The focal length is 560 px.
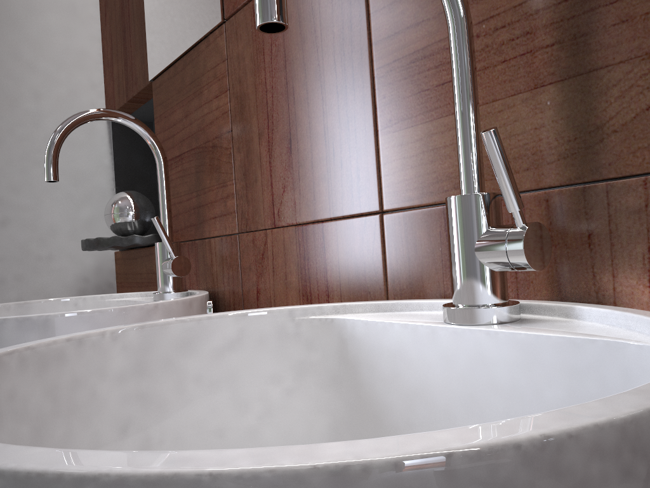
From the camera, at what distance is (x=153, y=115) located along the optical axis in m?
1.36

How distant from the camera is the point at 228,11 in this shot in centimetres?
83

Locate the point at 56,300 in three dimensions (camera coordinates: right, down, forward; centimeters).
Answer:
(-48, 10, 101)

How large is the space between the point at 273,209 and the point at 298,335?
0.88ft

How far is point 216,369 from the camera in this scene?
50 centimetres

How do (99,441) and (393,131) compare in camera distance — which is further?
(393,131)

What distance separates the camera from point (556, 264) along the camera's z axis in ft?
1.40

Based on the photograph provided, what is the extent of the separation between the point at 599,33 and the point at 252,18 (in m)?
0.51

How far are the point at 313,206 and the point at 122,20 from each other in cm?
82

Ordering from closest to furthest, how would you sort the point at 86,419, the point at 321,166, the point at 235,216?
the point at 86,419, the point at 321,166, the point at 235,216

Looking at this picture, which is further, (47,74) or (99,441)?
(47,74)

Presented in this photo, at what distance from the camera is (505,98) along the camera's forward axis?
46cm

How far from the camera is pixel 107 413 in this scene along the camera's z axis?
0.43 m

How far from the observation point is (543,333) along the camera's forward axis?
35cm

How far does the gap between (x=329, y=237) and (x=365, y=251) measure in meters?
0.07

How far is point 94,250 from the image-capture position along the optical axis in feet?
4.00

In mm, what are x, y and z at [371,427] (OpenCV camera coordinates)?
(40, 159, 486)

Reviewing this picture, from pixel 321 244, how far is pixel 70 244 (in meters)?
0.84

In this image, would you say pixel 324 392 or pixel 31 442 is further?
pixel 324 392

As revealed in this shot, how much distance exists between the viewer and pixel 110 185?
134 cm

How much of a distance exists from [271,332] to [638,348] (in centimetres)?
31

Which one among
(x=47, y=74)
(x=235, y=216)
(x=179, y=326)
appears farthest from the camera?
(x=47, y=74)

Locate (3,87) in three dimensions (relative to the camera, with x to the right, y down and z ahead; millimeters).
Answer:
(-698, -340, 1221)
